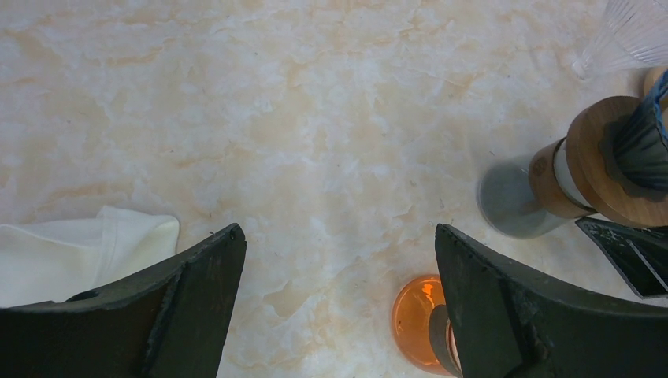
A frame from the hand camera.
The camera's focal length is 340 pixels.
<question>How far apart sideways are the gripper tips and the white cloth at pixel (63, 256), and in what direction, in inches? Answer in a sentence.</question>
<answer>The lateral move that lines the hand up with the white cloth at pixel (63, 256) is 8.3 in left.</answer>
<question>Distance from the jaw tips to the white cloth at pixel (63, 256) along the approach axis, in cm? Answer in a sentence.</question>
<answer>Ignoring sideways offset, the white cloth at pixel (63, 256) is ahead of the fingertips along the tool axis by 4.4 cm.</answer>
